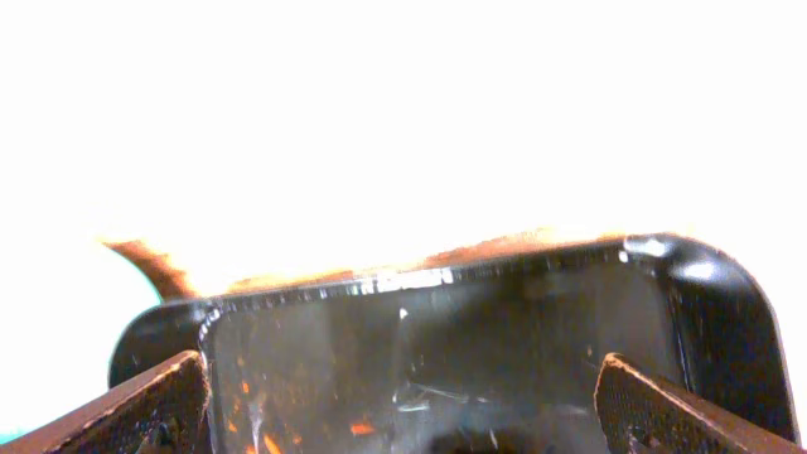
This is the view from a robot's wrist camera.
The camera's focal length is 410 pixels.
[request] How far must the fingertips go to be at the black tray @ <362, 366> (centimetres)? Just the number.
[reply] 6.3
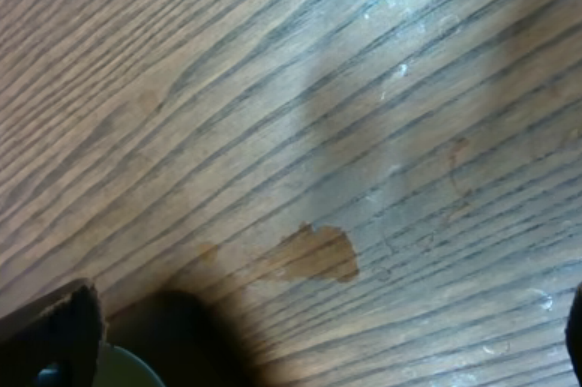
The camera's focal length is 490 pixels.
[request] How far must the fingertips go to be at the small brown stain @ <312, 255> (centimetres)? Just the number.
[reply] 9.5
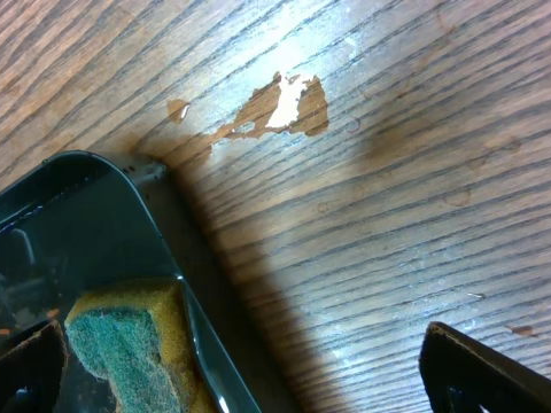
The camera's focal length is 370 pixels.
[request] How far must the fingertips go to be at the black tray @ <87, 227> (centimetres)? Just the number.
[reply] 11.8
